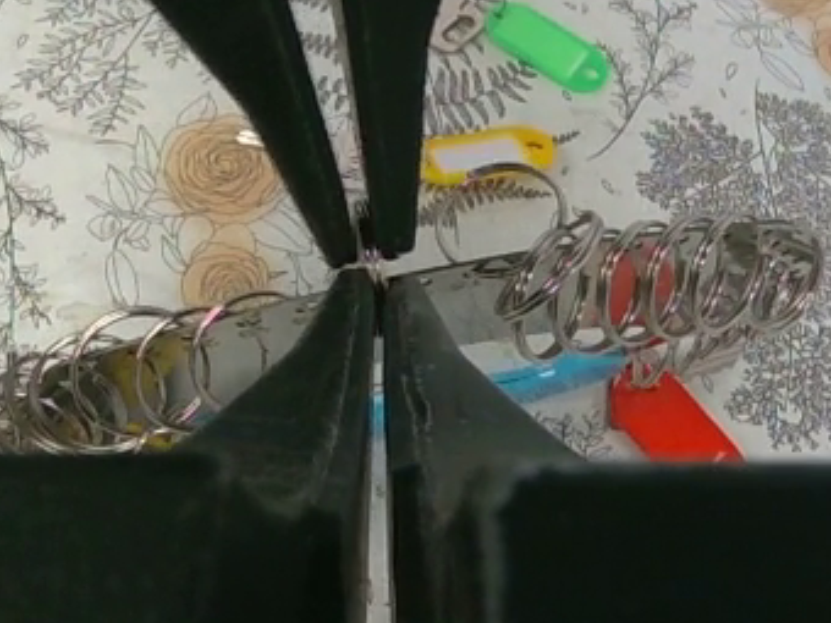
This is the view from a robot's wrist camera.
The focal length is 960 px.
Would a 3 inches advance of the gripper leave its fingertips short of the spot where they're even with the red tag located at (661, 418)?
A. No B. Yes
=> A
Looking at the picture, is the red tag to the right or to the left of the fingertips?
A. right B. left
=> A
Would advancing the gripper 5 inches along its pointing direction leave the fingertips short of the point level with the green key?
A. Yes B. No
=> A
